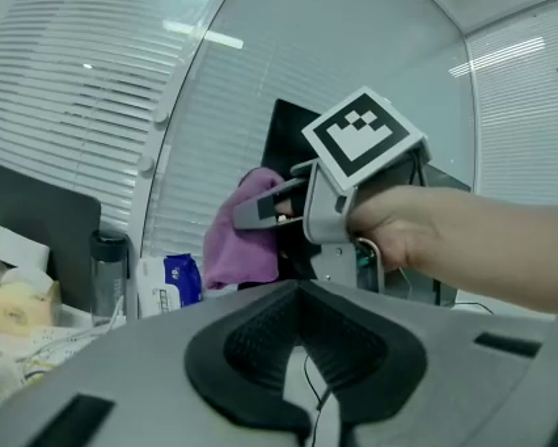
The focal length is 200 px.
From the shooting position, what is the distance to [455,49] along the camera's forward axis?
1.853ft

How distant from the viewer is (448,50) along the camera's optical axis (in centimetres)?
54.8

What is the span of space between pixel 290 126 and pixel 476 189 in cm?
106.1

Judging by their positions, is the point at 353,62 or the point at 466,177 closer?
the point at 353,62

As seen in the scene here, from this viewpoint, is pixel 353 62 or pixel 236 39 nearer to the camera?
pixel 236 39

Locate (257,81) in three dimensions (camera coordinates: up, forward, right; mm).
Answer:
(304, 362, -54)

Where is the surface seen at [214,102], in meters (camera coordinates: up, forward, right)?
(0.238, 0.346, -0.137)

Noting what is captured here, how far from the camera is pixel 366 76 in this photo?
1.452 ft

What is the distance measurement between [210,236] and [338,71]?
0.52 metres

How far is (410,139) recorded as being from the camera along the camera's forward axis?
3.82 inches

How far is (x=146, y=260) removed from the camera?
331 millimetres

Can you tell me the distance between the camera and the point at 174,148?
34.2 centimetres

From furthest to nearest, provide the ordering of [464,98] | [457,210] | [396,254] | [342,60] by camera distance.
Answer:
[464,98] > [342,60] > [396,254] > [457,210]

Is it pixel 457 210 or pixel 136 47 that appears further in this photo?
pixel 136 47

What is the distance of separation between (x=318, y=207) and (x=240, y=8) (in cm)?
54.3

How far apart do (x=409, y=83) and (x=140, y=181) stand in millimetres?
843

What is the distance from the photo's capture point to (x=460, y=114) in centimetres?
61.3

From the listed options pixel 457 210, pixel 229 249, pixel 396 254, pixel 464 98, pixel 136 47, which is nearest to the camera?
pixel 457 210

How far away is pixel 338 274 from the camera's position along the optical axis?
14.4 centimetres

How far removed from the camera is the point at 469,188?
39.9 centimetres

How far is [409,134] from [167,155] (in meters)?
0.39

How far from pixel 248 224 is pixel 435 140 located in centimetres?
79.0

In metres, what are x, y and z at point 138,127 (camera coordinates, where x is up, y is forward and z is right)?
(0.169, 0.309, -0.273)
